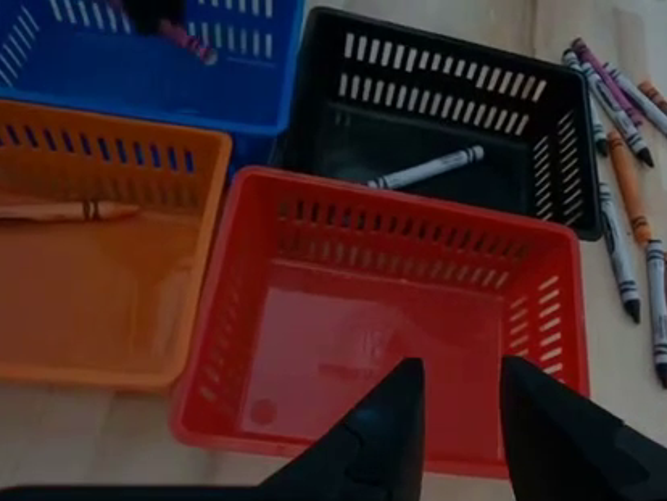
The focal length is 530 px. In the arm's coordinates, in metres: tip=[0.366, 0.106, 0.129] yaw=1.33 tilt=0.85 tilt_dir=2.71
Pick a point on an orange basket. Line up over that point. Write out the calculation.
Orange basket: at (57, 303)
Going straight down, the gripper lands at: (366, 471)
Offset right in the picture ~ -0.140 m
Offset up in the picture ~ 0.064 m
Picture right, in the arm's axes = (cos(yaw), sin(yaw)) = (cos(1.33), sin(1.33)) = (0.238, 0.971)
Picture up, in the arm's axes = (-sin(yaw), cos(yaw)) = (-0.971, 0.238)
Move = offset right * picture right + offset up * picture up = -0.140 * (0.238, 0.971) + 0.064 * (-0.971, 0.238) = (-0.095, -0.121) m
New position = tip + move = (0.366, 0.106) + (-0.095, -0.121) = (0.271, -0.015) m
Length of the move = sqrt((-0.095)**2 + (-0.121)**2) = 0.154 m
Already lined up (within 0.02 m)? 0.154 >= 0.02, so no
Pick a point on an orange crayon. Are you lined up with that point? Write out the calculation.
Orange crayon: at (619, 152)
Going straight down, the gripper lands at: (366, 471)
Offset right in the picture ~ 0.155 m
Offset up in the picture ~ 0.202 m
Picture right, in the arm's axes = (cos(yaw), sin(yaw)) = (cos(1.33), sin(1.33)) = (0.238, 0.971)
Picture up, in the arm's axes = (-sin(yaw), cos(yaw)) = (-0.971, 0.238)
Move = offset right * picture right + offset up * picture up = 0.155 * (0.238, 0.971) + 0.202 * (-0.971, 0.238) = (-0.159, 0.199) m
New position = tip + move = (0.366, 0.106) + (-0.159, 0.199) = (0.207, 0.305) m
Length of the move = sqrt((-0.159)**2 + 0.199**2) = 0.255 m
Lined up (within 0.02 m)? 0.255 >= 0.02, so no
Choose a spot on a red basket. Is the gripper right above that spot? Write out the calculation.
Red basket: at (364, 277)
Going straight down, the gripper lands at: (366, 471)
Offset right in the picture ~ -0.005 m
Offset up in the picture ~ 0.093 m
Picture right, in the arm's axes = (cos(yaw), sin(yaw)) = (cos(1.33), sin(1.33)) = (0.238, 0.971)
Picture up, in the arm's axes = (-sin(yaw), cos(yaw)) = (-0.971, 0.238)
Move = offset right * picture right + offset up * picture up = -0.005 * (0.238, 0.971) + 0.093 * (-0.971, 0.238) = (-0.091, 0.017) m
New position = tip + move = (0.366, 0.106) + (-0.091, 0.017) = (0.275, 0.123) m
Length of the move = sqrt((-0.091)**2 + 0.017**2) = 0.093 m
Lined up (within 0.02 m)? 0.093 >= 0.02, so no
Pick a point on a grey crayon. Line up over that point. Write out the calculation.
Grey crayon: at (654, 248)
Going straight down, the gripper lands at: (366, 471)
Offset right in the picture ~ 0.167 m
Offset up in the picture ~ 0.131 m
Picture right, in the arm's axes = (cos(yaw), sin(yaw)) = (cos(1.33), sin(1.33)) = (0.238, 0.971)
Picture up, in the arm's axes = (-sin(yaw), cos(yaw)) = (-0.971, 0.238)
Move = offset right * picture right + offset up * picture up = 0.167 * (0.238, 0.971) + 0.131 * (-0.971, 0.238) = (-0.087, 0.193) m
New position = tip + move = (0.366, 0.106) + (-0.087, 0.193) = (0.279, 0.299) m
Length of the move = sqrt((-0.087)**2 + 0.193**2) = 0.212 m
Already lined up (within 0.02 m)? 0.212 >= 0.02, so no
